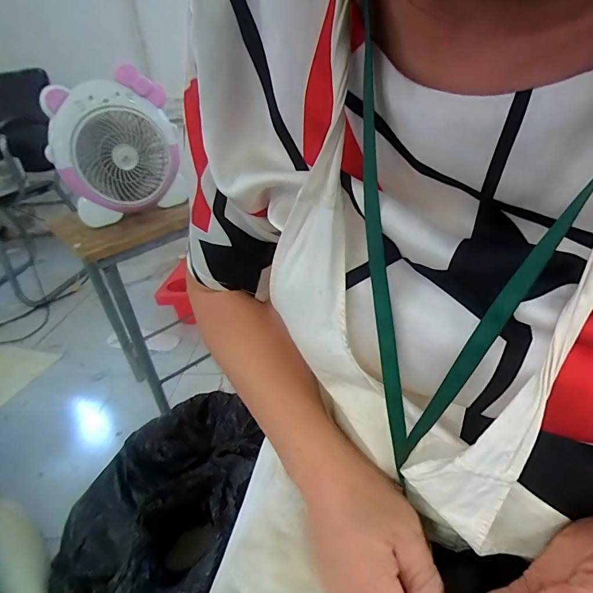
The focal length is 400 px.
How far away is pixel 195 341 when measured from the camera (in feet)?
4.357

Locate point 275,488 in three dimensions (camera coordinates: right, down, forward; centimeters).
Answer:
(-1.9, 17.5, 36.8)

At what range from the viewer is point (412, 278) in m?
0.209

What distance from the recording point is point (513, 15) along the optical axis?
0.147 meters

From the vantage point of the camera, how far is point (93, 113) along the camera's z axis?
81.0cm

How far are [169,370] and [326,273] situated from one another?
1103 millimetres

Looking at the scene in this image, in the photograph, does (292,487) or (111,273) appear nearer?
(292,487)

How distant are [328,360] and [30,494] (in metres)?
1.417

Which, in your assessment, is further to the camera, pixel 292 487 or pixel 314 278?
pixel 292 487

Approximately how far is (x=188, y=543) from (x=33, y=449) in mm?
868

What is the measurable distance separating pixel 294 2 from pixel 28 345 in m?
1.641

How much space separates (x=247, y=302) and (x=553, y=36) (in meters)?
0.266

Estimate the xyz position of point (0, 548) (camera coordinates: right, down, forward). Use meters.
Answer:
(-0.642, 0.545, 0.876)

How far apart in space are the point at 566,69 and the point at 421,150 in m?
0.056

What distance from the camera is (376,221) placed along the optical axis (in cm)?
19.4

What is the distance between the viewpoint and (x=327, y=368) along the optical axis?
10.63 inches

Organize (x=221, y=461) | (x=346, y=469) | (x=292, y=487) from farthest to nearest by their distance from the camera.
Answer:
(x=221, y=461) → (x=292, y=487) → (x=346, y=469)

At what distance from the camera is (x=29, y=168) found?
1.677 meters

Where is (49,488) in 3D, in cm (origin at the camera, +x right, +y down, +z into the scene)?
(-79.6, 61.7, 130.1)

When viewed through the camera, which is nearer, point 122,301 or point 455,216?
point 455,216

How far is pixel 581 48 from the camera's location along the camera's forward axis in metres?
0.143

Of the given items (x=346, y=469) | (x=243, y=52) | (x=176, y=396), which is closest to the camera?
(x=243, y=52)

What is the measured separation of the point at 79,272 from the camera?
6.348 feet
